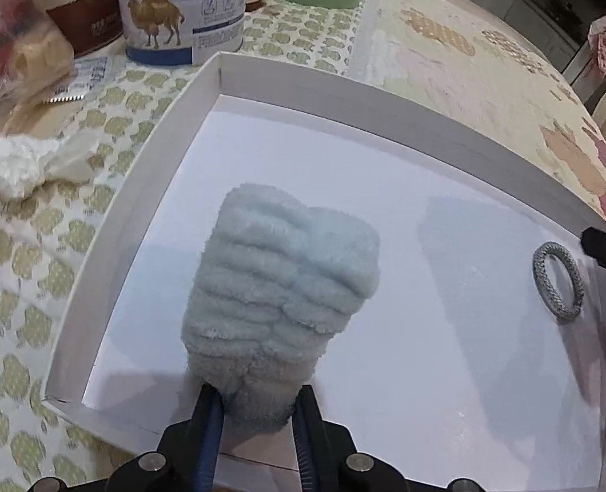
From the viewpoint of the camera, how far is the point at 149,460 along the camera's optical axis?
0.065 m

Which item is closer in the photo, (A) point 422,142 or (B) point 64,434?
(B) point 64,434

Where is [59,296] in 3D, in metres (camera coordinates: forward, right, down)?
(0.132, -0.111, 0.019)

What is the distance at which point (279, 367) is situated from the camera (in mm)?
96

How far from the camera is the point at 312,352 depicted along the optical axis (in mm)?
94

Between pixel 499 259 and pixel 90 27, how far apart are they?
1.163ft

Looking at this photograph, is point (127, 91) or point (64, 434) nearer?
point (64, 434)

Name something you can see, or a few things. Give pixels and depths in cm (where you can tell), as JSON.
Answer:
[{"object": "crumpled tissue", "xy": [12, 166], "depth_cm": 13.2}, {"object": "fluffy light-blue scrunchie", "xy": [280, 300], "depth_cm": 8.8}, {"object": "white box", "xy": [123, 243], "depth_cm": 13.5}, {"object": "grey woven bangle", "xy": [558, 281]}]

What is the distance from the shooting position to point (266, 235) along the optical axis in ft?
0.282

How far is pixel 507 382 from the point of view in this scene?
0.156 meters

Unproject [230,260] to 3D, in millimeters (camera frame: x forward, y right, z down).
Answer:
(88, -18, 4)

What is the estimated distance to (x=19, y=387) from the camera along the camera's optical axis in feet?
0.350

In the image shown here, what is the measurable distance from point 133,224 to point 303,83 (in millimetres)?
128

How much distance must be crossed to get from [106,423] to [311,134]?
7.35 inches

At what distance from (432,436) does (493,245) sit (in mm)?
123

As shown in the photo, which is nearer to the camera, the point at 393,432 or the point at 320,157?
the point at 393,432

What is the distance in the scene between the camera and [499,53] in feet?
1.380

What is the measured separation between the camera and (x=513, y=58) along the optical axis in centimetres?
43.5
